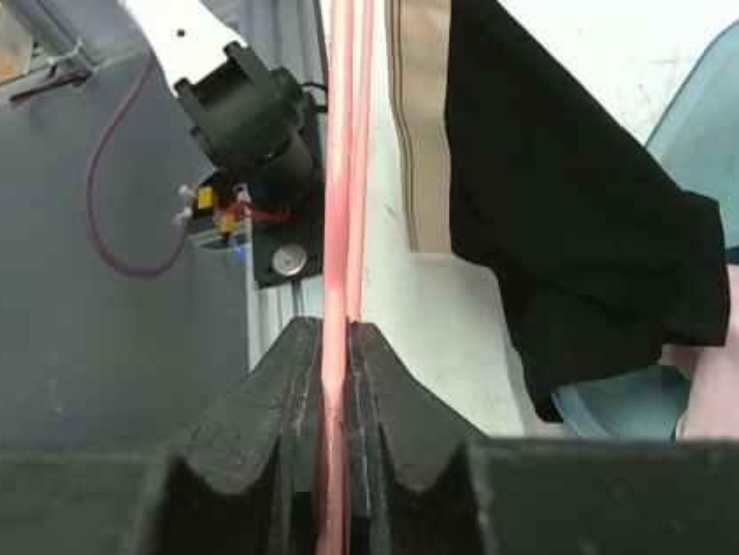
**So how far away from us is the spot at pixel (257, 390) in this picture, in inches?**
Approx. 3.8 inches

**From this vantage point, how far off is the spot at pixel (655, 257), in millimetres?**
Approx. 398 millimetres

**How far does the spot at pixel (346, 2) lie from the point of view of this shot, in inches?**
Approx. 4.9 inches

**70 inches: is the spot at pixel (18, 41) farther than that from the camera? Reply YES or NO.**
NO

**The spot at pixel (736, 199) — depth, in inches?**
Approx. 19.5 inches

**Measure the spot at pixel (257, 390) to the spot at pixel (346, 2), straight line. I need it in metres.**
Approx. 0.073 metres

